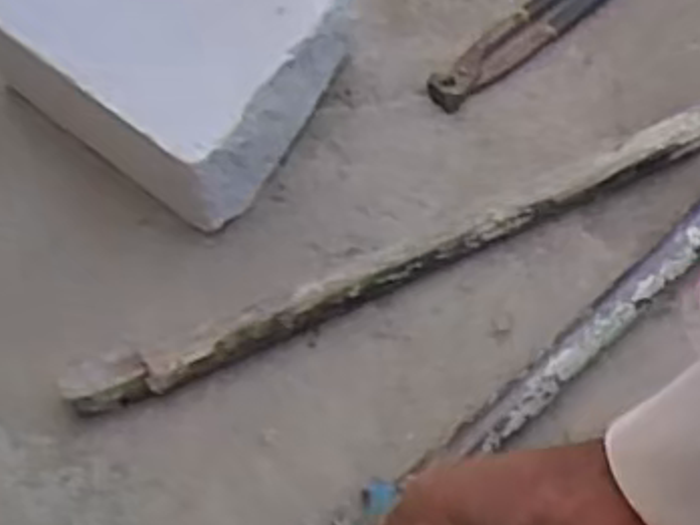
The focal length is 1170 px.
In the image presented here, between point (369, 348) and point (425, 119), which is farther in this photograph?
point (425, 119)

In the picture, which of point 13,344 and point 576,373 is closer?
point 576,373

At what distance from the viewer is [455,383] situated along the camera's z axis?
80.9 cm

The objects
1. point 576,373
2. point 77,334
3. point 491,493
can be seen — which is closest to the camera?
point 491,493

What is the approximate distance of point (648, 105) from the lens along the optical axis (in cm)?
90.6

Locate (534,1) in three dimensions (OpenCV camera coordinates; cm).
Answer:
(15.1, -21.4, 95.5)

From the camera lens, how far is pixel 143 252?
89.2 cm

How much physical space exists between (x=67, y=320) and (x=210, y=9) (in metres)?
0.249

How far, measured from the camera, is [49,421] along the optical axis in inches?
32.79

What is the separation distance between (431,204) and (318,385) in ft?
0.551

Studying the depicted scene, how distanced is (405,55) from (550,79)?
0.118 meters

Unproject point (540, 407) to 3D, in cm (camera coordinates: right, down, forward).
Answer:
(12.6, 9.6, 77.0)

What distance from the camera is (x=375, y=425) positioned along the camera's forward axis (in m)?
0.794

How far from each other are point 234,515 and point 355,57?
37.7 centimetres

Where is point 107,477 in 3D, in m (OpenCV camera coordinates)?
(-0.164, 0.146, 0.804)

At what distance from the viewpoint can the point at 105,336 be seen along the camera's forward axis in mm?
856

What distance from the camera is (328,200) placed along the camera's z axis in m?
0.890

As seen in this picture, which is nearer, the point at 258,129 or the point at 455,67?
the point at 258,129

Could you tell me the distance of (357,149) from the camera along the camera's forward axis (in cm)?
90.4

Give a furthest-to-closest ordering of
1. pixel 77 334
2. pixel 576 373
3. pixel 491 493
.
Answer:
pixel 77 334 → pixel 576 373 → pixel 491 493

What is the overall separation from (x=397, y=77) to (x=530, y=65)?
10.9cm

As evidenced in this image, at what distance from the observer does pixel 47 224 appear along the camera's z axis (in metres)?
0.913

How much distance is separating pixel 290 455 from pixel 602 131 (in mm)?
342
